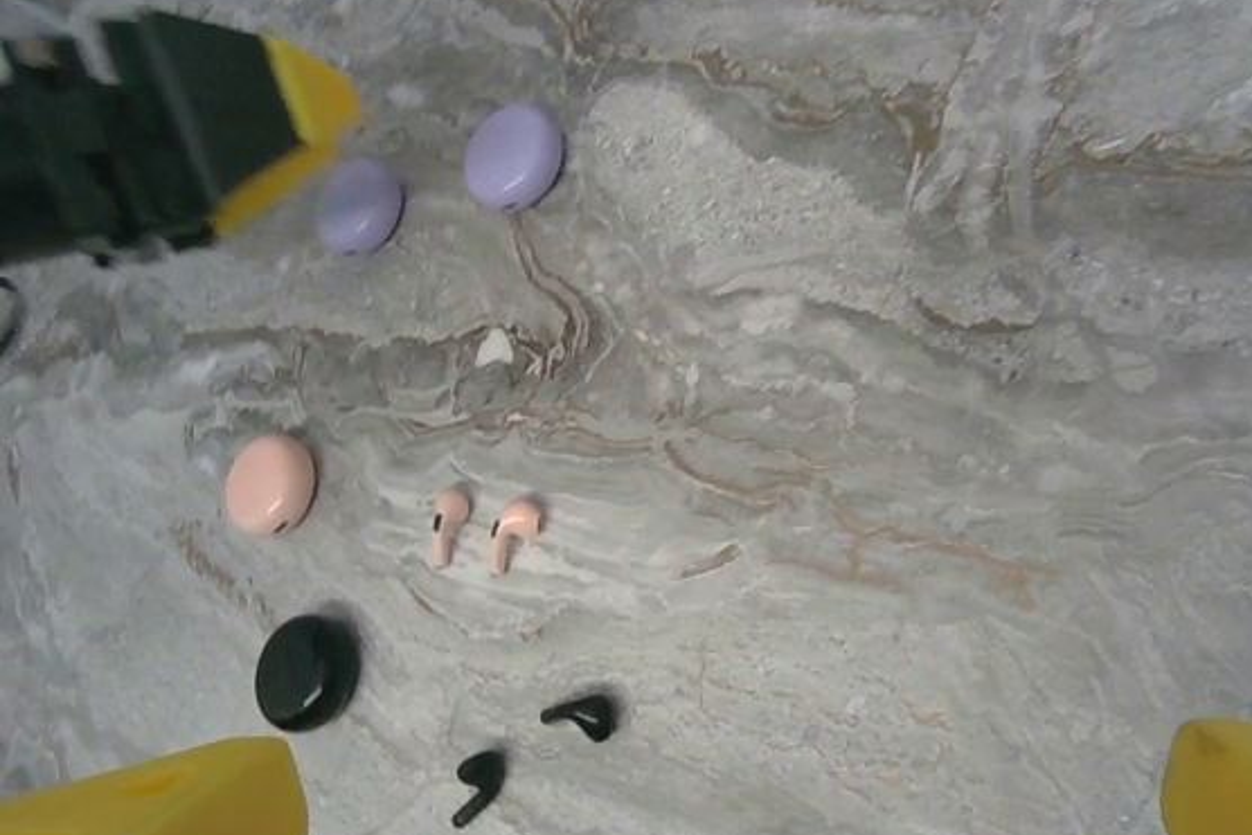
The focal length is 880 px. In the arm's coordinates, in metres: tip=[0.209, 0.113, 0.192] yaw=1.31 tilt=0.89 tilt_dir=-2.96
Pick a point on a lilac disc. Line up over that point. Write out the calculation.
Lilac disc: at (519, 145)
Spot straight below the gripper: (1042, 746)
Error right in the picture: about -0.182 m
Error up in the picture: about 0.253 m
Picture right, in the arm's axes = (cos(yaw), sin(yaw)) = (cos(1.31), sin(1.31)) = (0.258, 0.966)
Picture up, in the arm's axes = (-sin(yaw), cos(yaw)) = (-0.966, 0.258)
Move = error right * picture right + error up * picture up = -0.182 * (0.258, 0.966) + 0.253 * (-0.966, 0.258) = (-0.291, -0.111) m
Target = tip + move = (0.209, 0.113) + (-0.291, -0.111) = (-0.082, 0.002) m
Length of the move = sqrt((-0.291)^2 + (-0.111)^2) = 0.311 m
Lined up before the move (within 0.02 m)? 0.311 >= 0.02, so no
